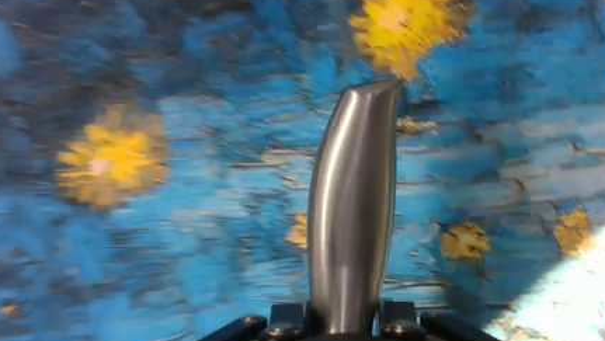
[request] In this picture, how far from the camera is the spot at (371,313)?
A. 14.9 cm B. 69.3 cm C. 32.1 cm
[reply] A. 14.9 cm
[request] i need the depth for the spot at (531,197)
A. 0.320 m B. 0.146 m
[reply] A. 0.320 m
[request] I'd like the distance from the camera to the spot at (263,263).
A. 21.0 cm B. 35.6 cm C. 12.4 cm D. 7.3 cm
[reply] B. 35.6 cm
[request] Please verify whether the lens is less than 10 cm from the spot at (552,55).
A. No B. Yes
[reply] A. No
